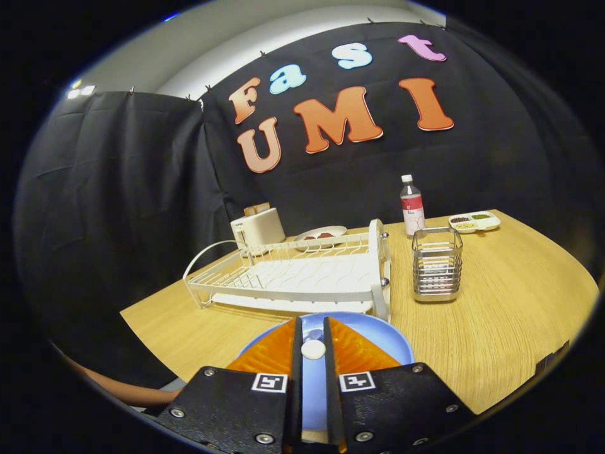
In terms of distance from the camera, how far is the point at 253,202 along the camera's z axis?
109.6cm

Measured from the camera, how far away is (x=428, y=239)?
1.485ft

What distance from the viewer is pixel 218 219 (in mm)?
1147

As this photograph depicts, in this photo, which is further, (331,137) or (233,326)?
(331,137)

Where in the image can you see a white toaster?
[258,227]

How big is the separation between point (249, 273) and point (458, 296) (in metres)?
0.509

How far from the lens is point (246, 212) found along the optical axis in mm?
767

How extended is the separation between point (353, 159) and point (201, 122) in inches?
42.03

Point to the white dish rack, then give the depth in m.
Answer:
(291,277), 0.466 m

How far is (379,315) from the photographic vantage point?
0.216 m

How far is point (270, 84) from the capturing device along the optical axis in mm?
819

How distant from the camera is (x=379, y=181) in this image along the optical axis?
0.744 meters

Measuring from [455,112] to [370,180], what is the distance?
0.509m

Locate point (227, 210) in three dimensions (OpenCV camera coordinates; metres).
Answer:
(-0.458, -0.115, 1.196)

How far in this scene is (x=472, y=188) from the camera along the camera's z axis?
564 millimetres

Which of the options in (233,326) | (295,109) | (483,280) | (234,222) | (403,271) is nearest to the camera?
(483,280)

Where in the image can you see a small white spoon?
(313, 349)

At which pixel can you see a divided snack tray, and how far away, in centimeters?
(474, 221), 42.2 centimeters

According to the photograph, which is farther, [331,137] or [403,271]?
[331,137]

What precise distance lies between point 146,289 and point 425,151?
1478 mm

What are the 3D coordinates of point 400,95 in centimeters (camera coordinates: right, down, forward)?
(37.6, -60.3, 58.1)

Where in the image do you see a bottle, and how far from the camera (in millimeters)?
(411, 207), 472 millimeters

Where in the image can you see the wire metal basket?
(436, 263)
